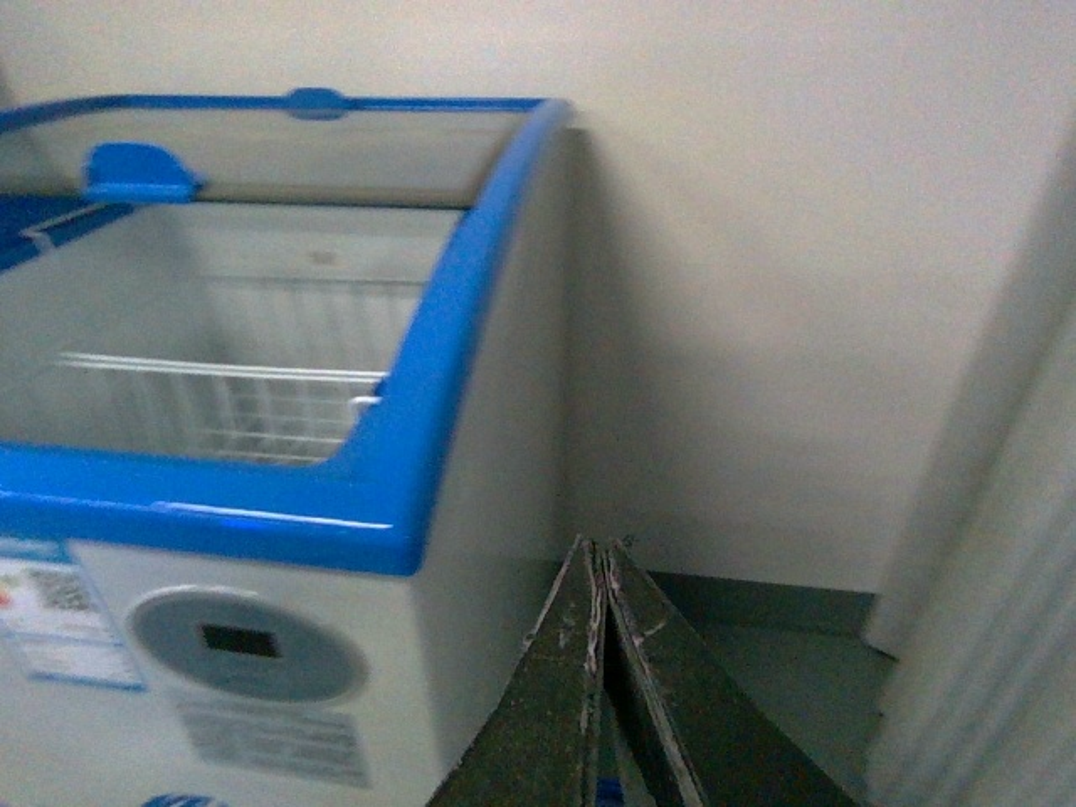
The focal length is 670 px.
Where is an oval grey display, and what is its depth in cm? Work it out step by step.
Location: (246, 644)
Edge pixels: (139, 606), (354, 687)
Size in pixels = √((354 - 139)² + (687 - 606)²) = 230 px
Real size ≈ 9.9 cm
Depth = focal length × real size / size in pixels = 670 × 9.9 / 230 = 28.8 cm
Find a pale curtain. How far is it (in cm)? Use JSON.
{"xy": [994, 589], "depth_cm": 66.3}
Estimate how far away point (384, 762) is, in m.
0.33
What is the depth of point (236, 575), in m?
0.27
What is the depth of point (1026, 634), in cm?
64.2
